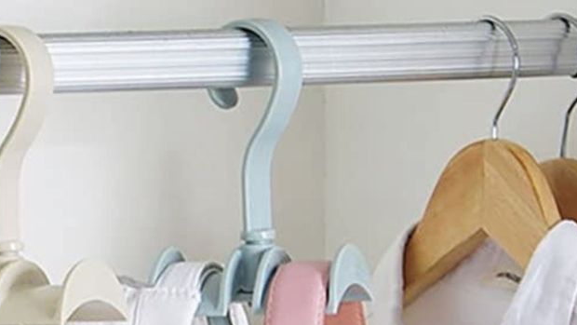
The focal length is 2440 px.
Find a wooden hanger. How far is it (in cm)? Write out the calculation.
Position in the image: (482, 203)
Endpoints: (409, 304), (518, 46)
Apparent size = sqrt((518 - 409)^2 + (304 - 46)^2) = 280 px
Physical size ≈ 14.9 cm
Distance from the camera = focal length * physical size / apparent size = 2440 * 14.9 / 280 = 129.8 cm
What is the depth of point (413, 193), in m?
1.508
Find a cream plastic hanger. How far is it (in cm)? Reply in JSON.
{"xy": [5, 260], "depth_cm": 122.1}
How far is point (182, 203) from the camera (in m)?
1.590
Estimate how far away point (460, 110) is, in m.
1.449
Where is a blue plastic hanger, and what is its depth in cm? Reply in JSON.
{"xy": [259, 208], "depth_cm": 126.7}
